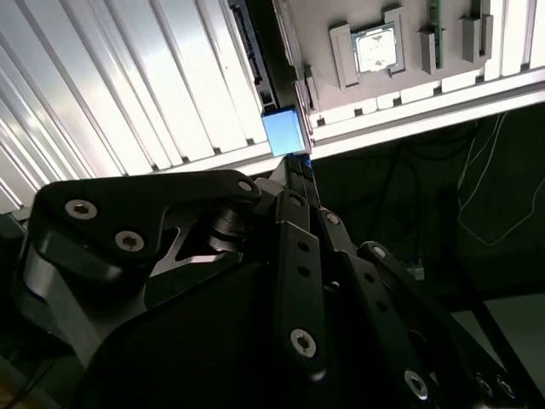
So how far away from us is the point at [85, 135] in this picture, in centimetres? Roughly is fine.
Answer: roughly 38 centimetres
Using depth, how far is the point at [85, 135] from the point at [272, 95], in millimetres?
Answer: roughly 280 millimetres
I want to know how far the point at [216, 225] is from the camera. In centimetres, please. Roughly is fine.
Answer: roughly 11 centimetres
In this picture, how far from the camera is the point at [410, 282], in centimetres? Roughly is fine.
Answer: roughly 11 centimetres
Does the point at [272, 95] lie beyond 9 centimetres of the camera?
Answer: yes
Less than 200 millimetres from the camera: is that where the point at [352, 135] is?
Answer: no
